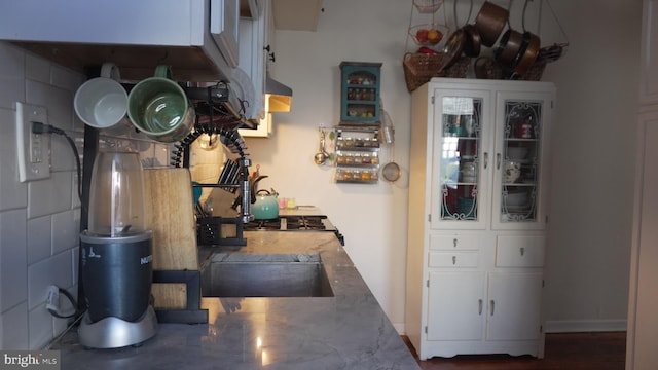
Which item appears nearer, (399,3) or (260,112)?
(260,112)

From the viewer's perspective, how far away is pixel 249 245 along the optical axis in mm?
1702

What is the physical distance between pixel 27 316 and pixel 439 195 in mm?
2481

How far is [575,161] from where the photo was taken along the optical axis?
3369 mm

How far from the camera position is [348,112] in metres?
3.10

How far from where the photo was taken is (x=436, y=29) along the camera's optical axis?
324cm

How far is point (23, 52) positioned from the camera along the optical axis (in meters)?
0.75

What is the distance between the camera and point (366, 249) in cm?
332

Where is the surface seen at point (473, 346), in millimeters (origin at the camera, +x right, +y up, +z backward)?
(973, -1091, -2938)

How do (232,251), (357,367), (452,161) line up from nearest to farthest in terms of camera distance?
(357,367)
(232,251)
(452,161)

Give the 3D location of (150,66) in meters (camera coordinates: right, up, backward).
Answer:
(-0.38, 0.26, -0.94)

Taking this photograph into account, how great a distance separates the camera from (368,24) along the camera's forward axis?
10.6 ft

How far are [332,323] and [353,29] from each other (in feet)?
8.91

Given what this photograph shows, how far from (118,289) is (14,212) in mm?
211

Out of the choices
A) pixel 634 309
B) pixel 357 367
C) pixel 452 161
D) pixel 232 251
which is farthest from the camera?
pixel 452 161

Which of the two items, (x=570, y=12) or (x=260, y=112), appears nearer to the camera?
(x=260, y=112)

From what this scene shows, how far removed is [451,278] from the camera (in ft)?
9.58

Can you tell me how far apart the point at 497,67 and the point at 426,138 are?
0.74 m

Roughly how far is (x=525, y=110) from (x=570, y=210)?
0.98 metres

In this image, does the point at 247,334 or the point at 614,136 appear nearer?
the point at 247,334

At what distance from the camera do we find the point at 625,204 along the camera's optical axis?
3.42 metres

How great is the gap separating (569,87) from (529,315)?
1.74 m

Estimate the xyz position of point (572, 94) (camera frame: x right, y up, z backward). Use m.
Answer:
(1.86, 0.70, -3.34)
